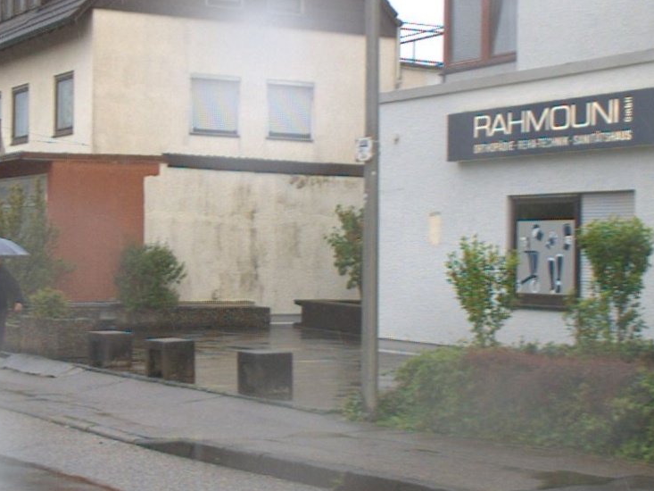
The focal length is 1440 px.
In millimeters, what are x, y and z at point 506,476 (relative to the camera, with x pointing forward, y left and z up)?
(9579, -1175, -1444)

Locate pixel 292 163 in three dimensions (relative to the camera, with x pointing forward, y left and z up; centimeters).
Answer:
(2898, 71, 156)

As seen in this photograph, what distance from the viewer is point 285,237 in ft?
94.9

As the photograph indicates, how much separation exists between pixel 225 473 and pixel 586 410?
278 centimetres

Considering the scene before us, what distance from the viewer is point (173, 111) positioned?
31.0 meters

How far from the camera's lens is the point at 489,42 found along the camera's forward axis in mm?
23638

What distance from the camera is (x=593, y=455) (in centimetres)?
1082

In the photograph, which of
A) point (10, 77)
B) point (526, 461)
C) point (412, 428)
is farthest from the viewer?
point (10, 77)

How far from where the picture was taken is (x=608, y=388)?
1085 centimetres

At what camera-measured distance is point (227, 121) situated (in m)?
31.7

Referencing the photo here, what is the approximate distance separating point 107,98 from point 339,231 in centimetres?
601

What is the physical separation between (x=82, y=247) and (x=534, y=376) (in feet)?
53.9

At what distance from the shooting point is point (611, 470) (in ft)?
33.6

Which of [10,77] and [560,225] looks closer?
[560,225]

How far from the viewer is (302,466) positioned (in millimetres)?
10211

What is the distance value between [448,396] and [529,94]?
22.9 feet

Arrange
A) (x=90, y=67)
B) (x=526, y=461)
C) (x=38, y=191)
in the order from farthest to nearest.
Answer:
1. (x=90, y=67)
2. (x=38, y=191)
3. (x=526, y=461)

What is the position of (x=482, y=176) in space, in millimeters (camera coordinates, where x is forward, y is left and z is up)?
(19216, -2041, 865)

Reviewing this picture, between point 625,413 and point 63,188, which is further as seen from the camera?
point 63,188

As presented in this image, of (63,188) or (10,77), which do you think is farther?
(10,77)

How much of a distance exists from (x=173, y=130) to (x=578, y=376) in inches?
817

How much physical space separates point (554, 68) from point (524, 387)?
24.0 feet

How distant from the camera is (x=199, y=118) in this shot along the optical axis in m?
31.3
